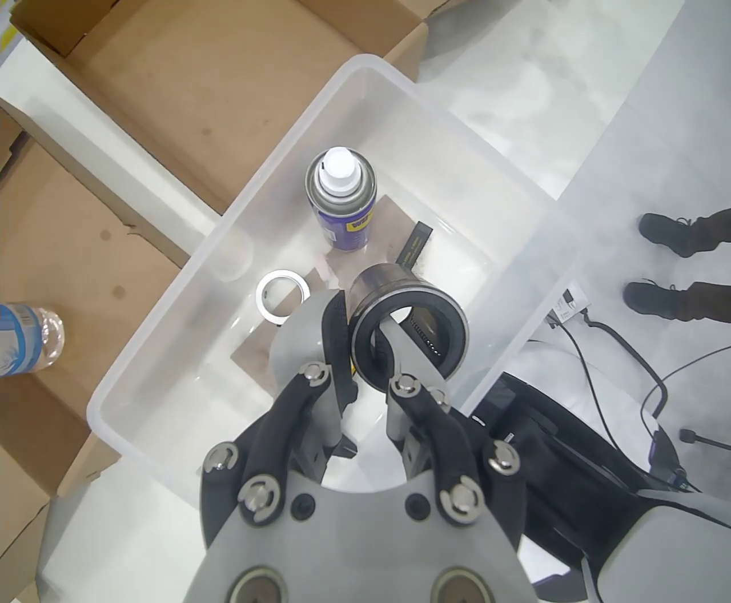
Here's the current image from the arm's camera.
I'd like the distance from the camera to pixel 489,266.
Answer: The camera is separated from pixel 489,266 by 26.3 cm.
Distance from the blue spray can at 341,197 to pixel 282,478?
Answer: The actual distance between pixel 282,478 and the blue spray can at 341,197 is close to 14.2 cm.
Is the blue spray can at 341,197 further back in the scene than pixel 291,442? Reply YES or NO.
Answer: YES
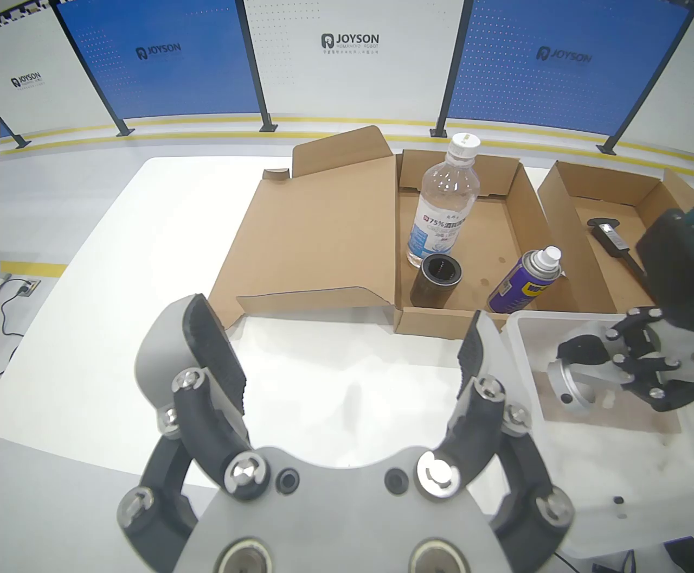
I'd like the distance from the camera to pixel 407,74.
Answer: The camera is separated from pixel 407,74 by 184.9 cm.
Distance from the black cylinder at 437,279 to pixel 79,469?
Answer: The actual distance between pixel 79,469 and the black cylinder at 437,279 is close to 47.6 cm.
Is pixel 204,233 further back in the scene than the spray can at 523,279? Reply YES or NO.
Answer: YES
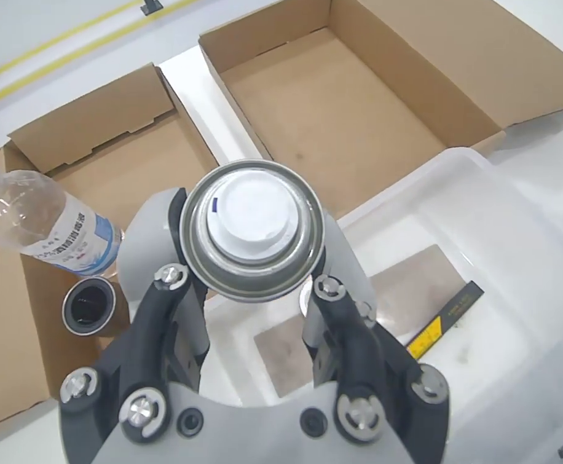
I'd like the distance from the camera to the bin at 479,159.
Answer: The camera is separated from the bin at 479,159 by 25.0 cm.
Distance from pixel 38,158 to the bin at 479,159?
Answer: The actual distance between the bin at 479,159 and pixel 38,158 is close to 49.4 cm.
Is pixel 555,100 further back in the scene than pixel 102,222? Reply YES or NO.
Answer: YES
